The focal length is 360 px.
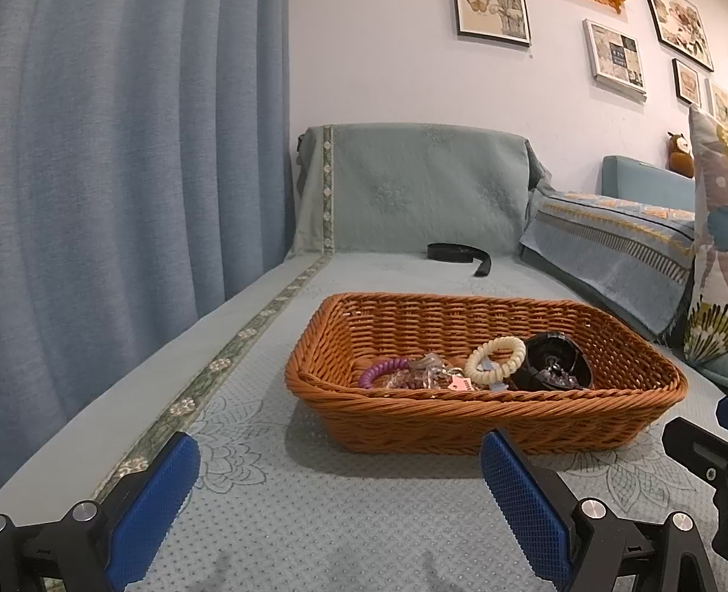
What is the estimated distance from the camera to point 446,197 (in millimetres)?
1126

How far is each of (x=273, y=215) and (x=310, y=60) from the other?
2.227ft

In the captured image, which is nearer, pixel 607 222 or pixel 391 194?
pixel 607 222

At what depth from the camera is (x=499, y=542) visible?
5.90 inches

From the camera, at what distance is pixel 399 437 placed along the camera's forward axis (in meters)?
0.212

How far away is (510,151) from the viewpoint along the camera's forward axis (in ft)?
3.673

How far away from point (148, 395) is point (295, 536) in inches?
9.16

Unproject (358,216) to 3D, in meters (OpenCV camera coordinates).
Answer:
(-0.014, -0.253, 1.146)

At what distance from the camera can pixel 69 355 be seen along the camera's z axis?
349mm

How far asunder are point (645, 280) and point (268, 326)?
634 mm

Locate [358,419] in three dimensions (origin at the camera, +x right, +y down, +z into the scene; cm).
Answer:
(-0.3, 7.0, 19.7)

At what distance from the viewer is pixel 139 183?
502 mm

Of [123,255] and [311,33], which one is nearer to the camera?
[123,255]

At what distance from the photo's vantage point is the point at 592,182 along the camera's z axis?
4.068 feet

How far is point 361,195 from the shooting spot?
3.758 feet

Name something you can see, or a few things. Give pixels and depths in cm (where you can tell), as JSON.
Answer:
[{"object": "purple coiled band", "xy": [380, 369]}, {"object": "cream coiled band", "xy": [494, 360]}, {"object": "brown wicker basket", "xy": [489, 416], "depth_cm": 17.6}, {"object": "sofa seat", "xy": [341, 534], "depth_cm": 16.2}, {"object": "blue curtain", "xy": [45, 179], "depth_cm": 29.5}, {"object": "black strap", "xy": [459, 254], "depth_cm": 102.0}]

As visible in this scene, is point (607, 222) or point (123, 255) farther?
point (607, 222)

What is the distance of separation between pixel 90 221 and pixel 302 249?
803 mm
